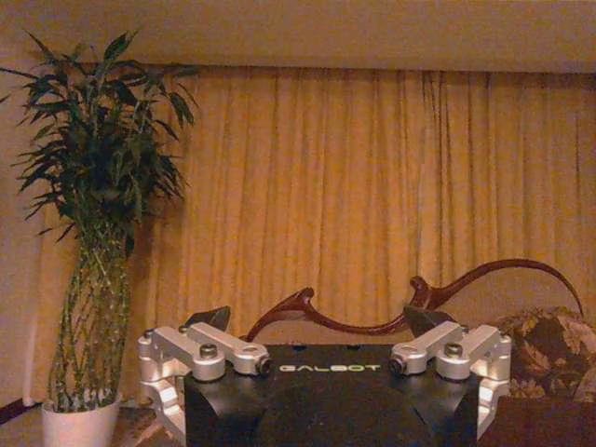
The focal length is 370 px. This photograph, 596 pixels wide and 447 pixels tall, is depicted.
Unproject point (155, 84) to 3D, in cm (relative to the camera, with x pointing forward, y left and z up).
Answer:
(189.1, 74.4, 74.7)

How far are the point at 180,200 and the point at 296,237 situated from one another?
0.818m

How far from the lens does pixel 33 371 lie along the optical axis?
2.354m

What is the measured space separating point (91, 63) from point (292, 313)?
214.3 cm

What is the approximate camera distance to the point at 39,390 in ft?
7.699

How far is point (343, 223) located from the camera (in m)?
2.409

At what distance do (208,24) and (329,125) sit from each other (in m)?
0.948

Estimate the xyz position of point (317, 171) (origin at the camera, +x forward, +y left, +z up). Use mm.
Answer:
(2438, -118, 374)

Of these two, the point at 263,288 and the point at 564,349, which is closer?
the point at 564,349

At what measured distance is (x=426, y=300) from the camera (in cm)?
186.7

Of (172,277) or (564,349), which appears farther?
(172,277)

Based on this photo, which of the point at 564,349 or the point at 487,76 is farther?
the point at 487,76

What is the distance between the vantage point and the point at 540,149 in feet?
7.940

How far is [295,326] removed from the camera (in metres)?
1.805

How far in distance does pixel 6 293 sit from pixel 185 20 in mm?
1912

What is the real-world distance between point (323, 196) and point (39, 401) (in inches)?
87.65

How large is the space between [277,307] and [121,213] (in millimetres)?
894

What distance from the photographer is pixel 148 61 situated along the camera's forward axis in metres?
2.421

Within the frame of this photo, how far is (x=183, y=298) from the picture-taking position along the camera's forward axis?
2.397 m

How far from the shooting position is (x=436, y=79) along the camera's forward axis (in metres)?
2.482

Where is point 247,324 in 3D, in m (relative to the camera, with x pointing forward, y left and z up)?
(2.370, 0.337, -0.625)
